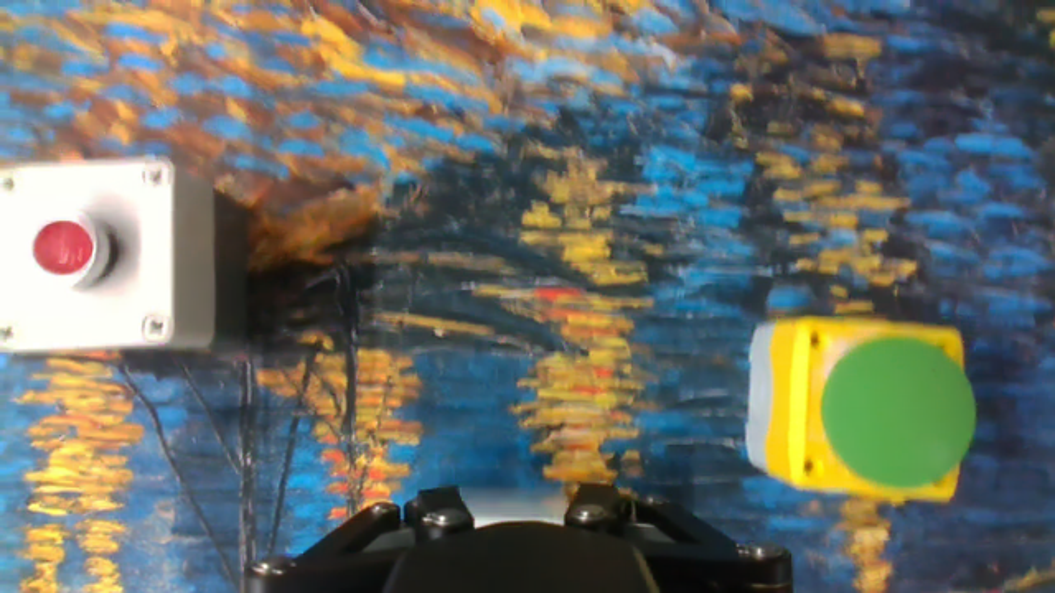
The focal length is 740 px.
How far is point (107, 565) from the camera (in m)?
0.369
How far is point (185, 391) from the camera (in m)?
0.376
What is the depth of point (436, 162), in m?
0.387
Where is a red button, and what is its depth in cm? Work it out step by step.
Position in the image: (63, 246)
Opposite edges: (33, 247), (94, 247)
Size in the image = 94 − 33 = 61 px
Real size ≈ 2.3 cm
Distance from the camera = focal length × real size / size in the image = 740 × 2.3 / 61 = 27.9 cm
